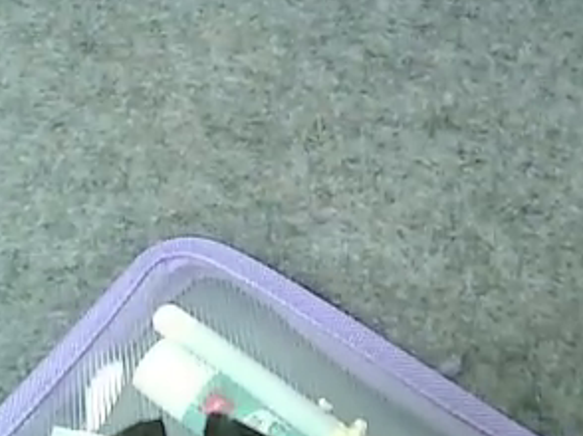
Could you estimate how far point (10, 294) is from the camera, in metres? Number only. 0.303
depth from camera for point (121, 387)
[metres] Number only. 0.276
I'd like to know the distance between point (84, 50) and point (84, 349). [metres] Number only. 0.139
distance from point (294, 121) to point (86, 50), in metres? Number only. 0.088
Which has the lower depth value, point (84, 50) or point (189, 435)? point (189, 435)
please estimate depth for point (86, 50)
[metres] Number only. 0.361
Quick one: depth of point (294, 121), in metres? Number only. 0.360
